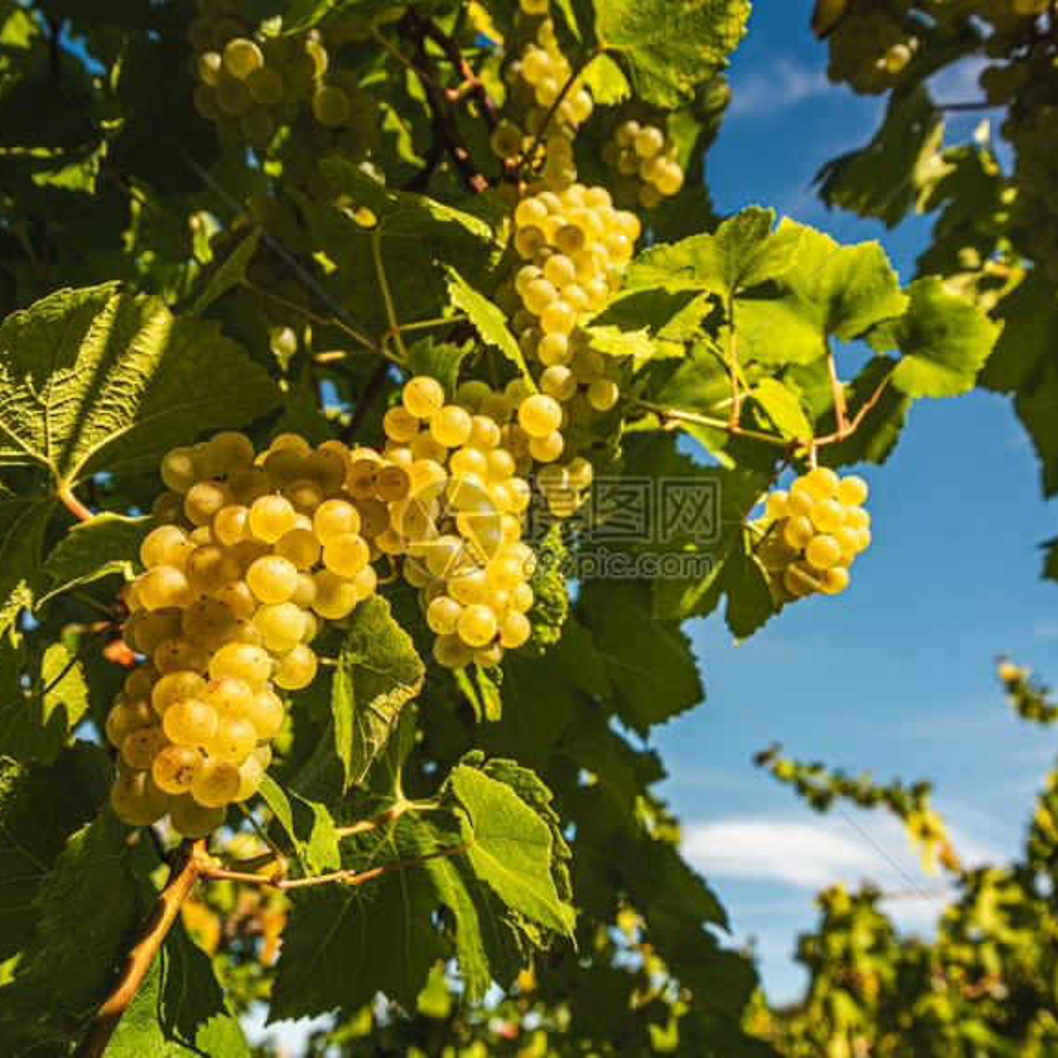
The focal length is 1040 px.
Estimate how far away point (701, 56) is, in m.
0.429
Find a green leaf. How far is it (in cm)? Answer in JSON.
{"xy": [91, 387], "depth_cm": 32.3}
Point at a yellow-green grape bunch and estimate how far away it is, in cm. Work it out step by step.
Position in the image: (229, 618)
Endpoints: (155, 821), (292, 434)
Span in the image = sqrt((292 - 155)^2 + (821 - 434)^2) = 411 px
Real span ≈ 11.3 cm
Distance = focal length * real span / span in the image = 1040 * 11.3 / 411 = 28.6 cm
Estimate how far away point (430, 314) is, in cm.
42.3
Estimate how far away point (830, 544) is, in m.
0.389
